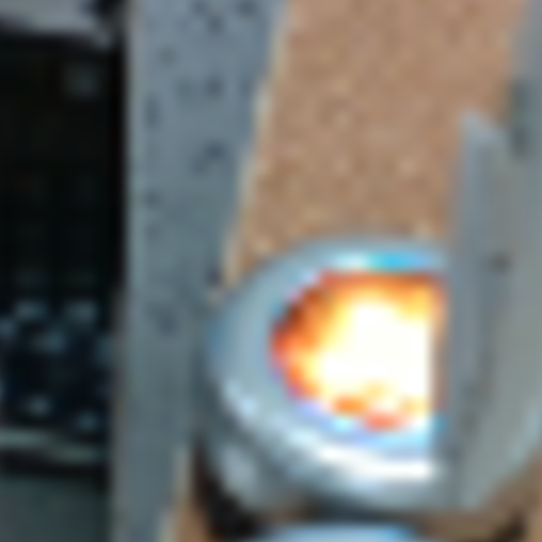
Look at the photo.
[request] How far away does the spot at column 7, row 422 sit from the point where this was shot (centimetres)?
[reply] That's 166.6 centimetres.
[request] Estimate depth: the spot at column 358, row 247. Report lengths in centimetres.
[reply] Somewhere near 32.8 centimetres.
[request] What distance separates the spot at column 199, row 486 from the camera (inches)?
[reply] Approximately 12.8 inches.
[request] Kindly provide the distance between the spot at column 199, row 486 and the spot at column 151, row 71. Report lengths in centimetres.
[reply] Straight line: 80.8 centimetres.
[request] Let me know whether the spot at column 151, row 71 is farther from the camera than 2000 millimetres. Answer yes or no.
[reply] No.
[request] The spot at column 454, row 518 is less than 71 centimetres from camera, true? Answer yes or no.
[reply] Yes.
